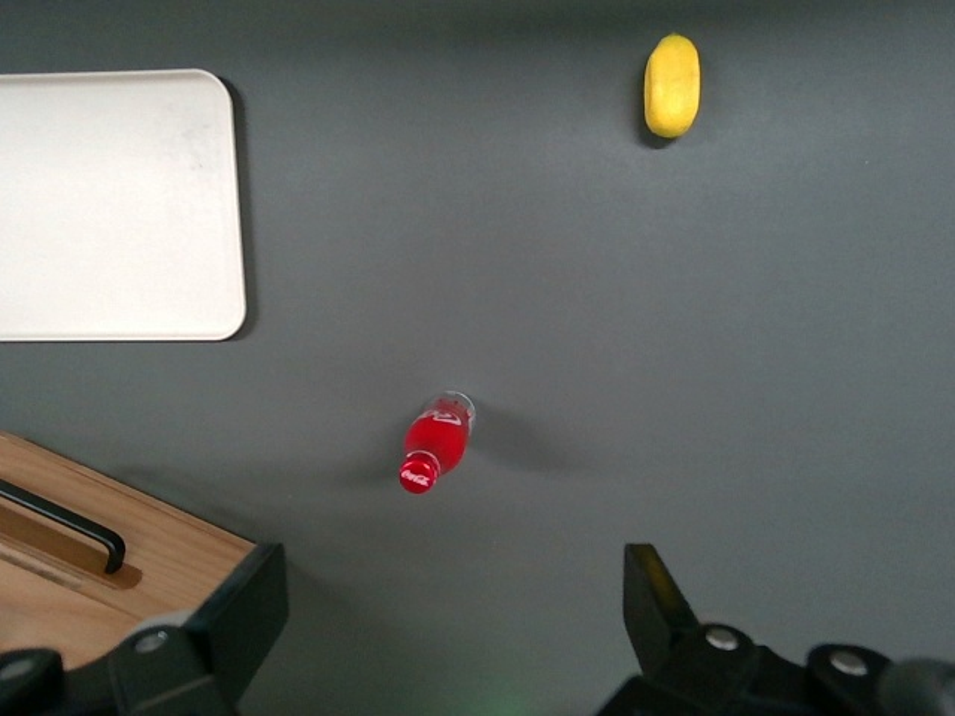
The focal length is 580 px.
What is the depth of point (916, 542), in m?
0.60
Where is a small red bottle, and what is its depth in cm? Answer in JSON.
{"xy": [436, 440], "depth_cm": 47.3}
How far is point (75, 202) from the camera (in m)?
0.60
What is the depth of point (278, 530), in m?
0.64
